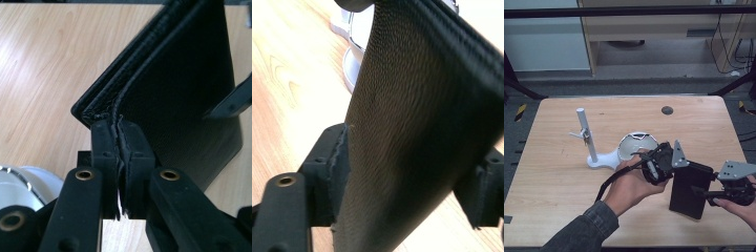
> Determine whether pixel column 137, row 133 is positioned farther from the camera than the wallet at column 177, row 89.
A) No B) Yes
A
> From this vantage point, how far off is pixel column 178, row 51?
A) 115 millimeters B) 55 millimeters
A
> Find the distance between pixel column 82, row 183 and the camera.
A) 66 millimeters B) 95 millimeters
A
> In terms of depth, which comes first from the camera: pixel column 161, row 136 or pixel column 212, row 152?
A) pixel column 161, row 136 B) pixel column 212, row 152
A
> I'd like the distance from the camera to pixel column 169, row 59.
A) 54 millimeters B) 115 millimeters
B
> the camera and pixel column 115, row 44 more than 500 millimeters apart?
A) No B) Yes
A
